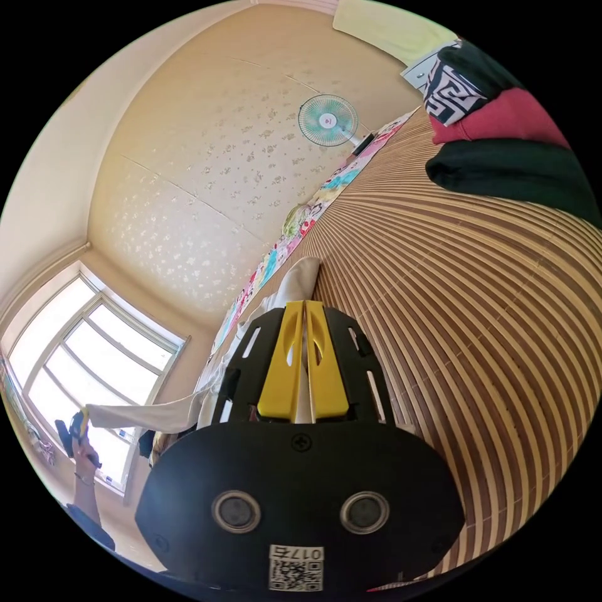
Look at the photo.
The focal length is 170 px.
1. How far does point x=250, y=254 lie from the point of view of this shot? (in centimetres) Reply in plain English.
Point x=250, y=254 has a depth from the camera of 181.2 cm.
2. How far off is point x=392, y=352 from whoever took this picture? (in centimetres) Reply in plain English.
Point x=392, y=352 is at a depth of 14.2 cm.
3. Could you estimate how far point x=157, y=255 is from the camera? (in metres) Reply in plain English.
The distance from the camera to point x=157, y=255 is 1.731 m.
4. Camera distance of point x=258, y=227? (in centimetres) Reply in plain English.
Point x=258, y=227 is at a depth of 164.7 cm.
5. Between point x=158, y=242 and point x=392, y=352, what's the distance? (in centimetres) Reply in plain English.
The estimated distance from point x=392, y=352 to point x=158, y=242 is 248.2 cm.
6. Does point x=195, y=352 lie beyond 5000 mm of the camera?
Nope
